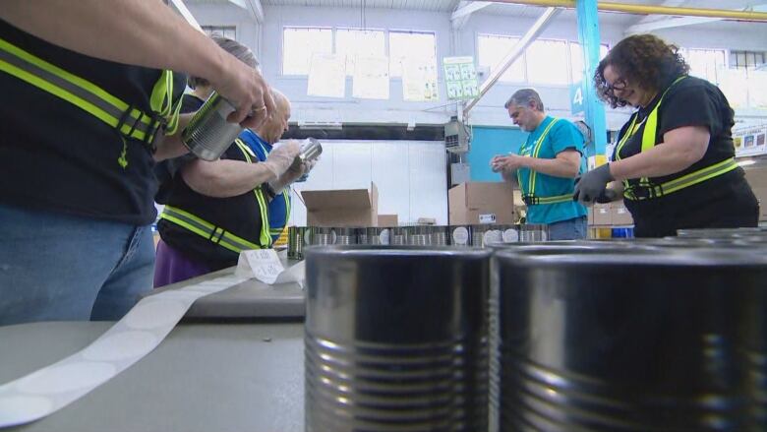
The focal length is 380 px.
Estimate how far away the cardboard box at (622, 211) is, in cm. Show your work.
Endpoints: (621, 200), (621, 225)
Actual size ≈ 21.3 cm
Size in pixels = 225 − 200 = 25 px
Depth = focal length × actual size / size in pixels = 380 × 21.3 / 25 = 323.8 cm
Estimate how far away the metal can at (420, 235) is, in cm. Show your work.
Endpoints: (407, 236), (430, 236)
Actual size ≈ 5.8 cm
Size in pixels = 430 − 407 = 23 px
Depth = focal length × actual size / size in pixels = 380 × 5.8 / 23 = 95.8 cm
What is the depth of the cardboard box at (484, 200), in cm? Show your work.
Endpoints: (447, 203), (513, 202)
Actual size ≈ 36.7 cm
Size in pixels = √((513 − 447)² + (203 − 202)²) = 66 px
Depth = focal length × actual size / size in pixels = 380 × 36.7 / 66 = 211.3 cm
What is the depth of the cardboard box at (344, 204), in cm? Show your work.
Endpoints: (306, 211), (377, 204)
Actual size ≈ 30.4 cm
Size in pixels = √((377 − 306)² + (211 − 204)²) = 71 px
Depth = focal length × actual size / size in pixels = 380 × 30.4 / 71 = 162.7 cm
